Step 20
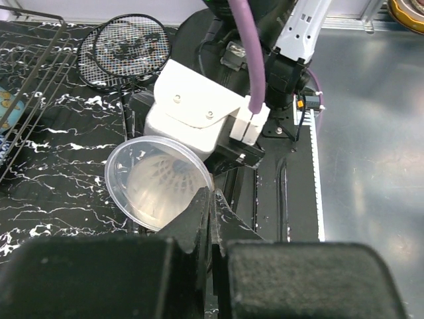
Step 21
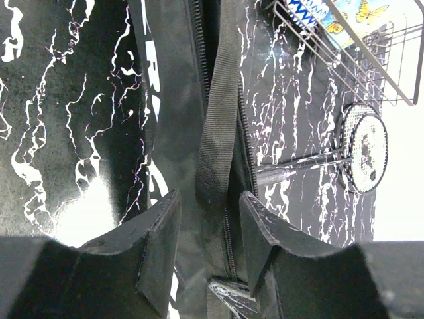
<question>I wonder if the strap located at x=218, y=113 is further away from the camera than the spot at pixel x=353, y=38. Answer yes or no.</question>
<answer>No.</answer>
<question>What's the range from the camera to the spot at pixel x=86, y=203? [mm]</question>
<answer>278</answer>
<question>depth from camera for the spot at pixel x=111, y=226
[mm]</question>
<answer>294</answer>
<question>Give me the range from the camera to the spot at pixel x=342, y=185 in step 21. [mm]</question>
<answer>599</answer>
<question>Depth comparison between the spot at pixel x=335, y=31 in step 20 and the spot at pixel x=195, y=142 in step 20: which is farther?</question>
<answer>spot at pixel x=335, y=31 in step 20</answer>
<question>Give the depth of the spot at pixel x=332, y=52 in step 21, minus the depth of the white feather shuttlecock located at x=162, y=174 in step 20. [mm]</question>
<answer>384</answer>
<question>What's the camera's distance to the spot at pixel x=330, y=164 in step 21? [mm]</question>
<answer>515</answer>
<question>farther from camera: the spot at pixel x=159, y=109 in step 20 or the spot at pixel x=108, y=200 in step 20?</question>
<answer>spot at pixel x=108, y=200 in step 20</answer>
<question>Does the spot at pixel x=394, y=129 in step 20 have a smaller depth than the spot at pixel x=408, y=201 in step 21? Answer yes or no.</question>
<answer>Yes.</answer>
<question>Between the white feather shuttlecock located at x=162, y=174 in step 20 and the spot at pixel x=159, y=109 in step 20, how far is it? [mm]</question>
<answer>40</answer>
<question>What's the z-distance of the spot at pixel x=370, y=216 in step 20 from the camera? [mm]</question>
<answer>500</answer>
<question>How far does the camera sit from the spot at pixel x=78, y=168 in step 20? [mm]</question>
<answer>549</answer>
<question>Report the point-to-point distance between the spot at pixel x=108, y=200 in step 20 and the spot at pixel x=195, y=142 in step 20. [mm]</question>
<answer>436</answer>
